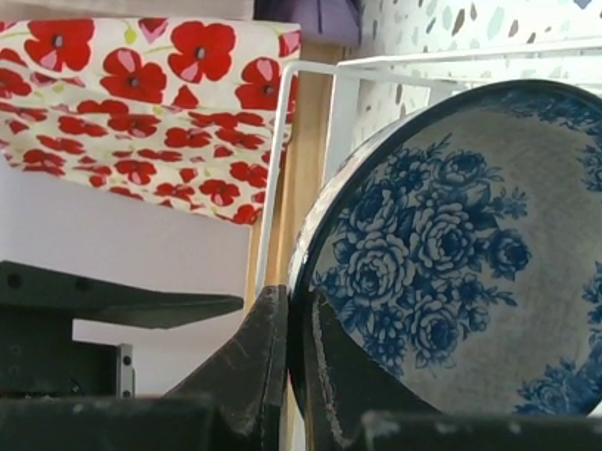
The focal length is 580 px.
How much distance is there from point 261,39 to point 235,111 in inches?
3.09

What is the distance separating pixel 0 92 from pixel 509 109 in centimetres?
58.7

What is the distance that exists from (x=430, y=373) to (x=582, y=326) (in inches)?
1.98

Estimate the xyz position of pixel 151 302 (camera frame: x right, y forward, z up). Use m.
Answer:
(-0.077, 0.299, -0.040)

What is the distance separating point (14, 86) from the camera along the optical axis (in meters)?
0.585

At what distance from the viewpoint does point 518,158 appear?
0.160 m

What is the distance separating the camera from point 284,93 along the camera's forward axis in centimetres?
30.2

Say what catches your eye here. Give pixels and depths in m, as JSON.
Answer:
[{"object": "blue-rose bowl", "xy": [483, 252], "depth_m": 0.173}]

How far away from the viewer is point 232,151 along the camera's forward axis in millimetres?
740

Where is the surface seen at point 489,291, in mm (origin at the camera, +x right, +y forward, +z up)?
(57, 177, -20)

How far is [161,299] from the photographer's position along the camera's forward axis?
300mm

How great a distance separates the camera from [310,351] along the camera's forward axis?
98 mm

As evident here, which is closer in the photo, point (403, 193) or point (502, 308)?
point (403, 193)

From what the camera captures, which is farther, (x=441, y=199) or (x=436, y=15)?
(x=436, y=15)

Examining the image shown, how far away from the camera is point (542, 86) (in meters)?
0.141

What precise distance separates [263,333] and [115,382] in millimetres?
252

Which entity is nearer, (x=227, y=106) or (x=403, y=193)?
(x=403, y=193)

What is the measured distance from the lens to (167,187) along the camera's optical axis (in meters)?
0.850
